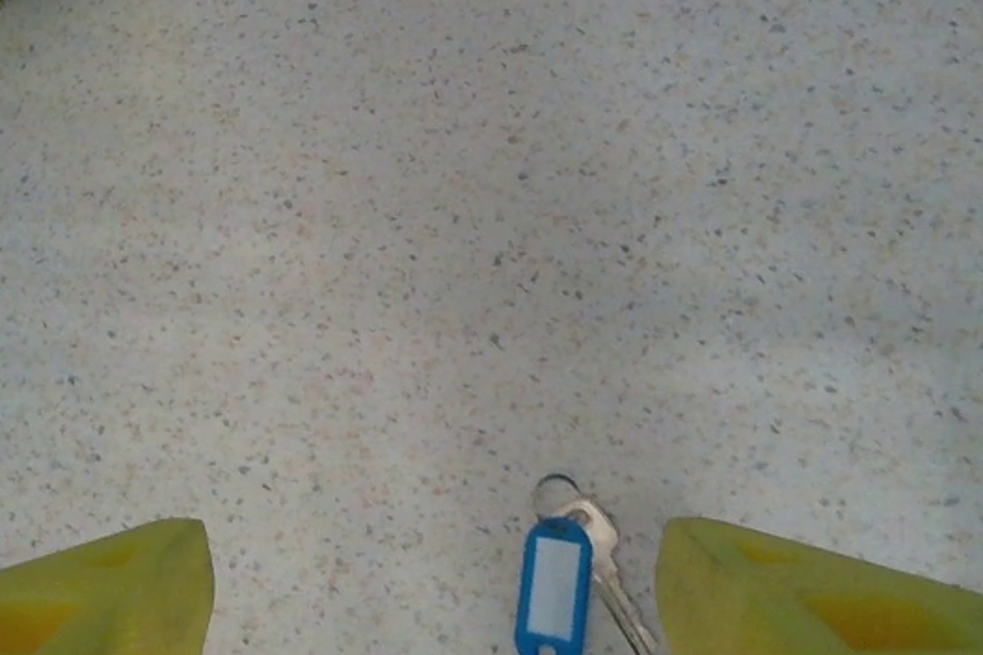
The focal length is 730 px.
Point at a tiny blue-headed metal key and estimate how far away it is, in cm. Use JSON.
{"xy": [557, 561], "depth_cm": 24.0}
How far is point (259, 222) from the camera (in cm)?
32.0
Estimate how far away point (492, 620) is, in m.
0.242
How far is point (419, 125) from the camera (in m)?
0.313
